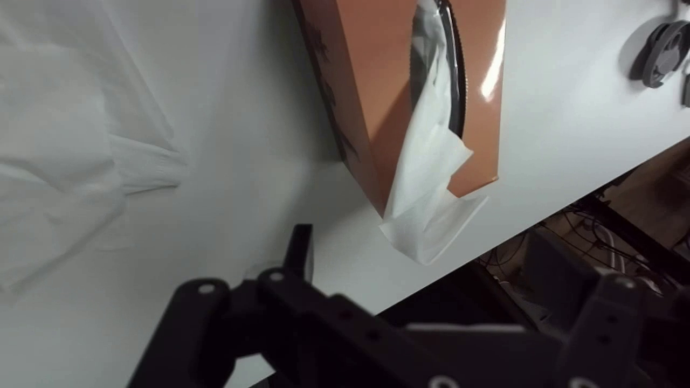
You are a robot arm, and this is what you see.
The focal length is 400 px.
Operator: what is distance of the white tissue at pixel column 423, row 167 to the camera
(in meters) Return JSON.
Robot: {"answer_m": 0.245}
Operator: Locate the loose tissue with one point. Return JSON.
Robot: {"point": [54, 140]}
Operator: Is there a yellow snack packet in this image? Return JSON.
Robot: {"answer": false}
Operator: Please give distance of the point at column 126, row 149 from the point at column 116, row 236. (in meters) Return JSON.
Robot: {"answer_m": 0.107}
Operator: Is the point at column 192, row 357 nearer the camera than the orange tissue box, or is it the reverse? Return JSON.
Robot: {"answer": "point at column 192, row 357"}
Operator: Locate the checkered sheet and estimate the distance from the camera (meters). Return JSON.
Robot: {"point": null, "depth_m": null}
